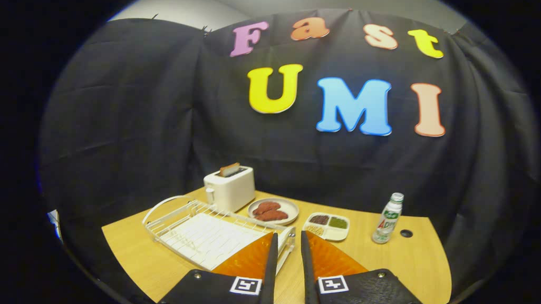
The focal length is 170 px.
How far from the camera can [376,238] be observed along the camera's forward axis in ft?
1.277

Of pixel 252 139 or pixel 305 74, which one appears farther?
pixel 252 139

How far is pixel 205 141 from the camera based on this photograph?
3.463 feet

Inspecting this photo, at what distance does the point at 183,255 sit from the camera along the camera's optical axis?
1.082ft

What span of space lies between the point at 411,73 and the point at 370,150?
487 mm

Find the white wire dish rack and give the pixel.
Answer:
[197, 226]

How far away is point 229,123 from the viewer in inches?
37.51

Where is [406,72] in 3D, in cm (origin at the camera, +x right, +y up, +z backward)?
(58.9, 44.2, -51.9)

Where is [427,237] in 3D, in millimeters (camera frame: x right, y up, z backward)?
(534, -332, -329)

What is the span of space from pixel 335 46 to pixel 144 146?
46.01 inches

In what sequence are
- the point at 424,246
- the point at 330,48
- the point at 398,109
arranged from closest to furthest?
the point at 424,246 → the point at 398,109 → the point at 330,48

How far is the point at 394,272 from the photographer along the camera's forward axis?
243 mm

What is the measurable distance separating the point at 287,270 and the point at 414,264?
14.35 inches

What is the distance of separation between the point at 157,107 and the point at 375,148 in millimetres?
1178

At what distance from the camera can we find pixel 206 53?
0.939 meters

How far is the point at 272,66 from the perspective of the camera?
31.08 inches

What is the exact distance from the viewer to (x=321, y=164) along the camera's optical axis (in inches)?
30.46

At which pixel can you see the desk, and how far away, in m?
(413, 264), 0.241 m

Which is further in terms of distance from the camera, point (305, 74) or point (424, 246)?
point (305, 74)
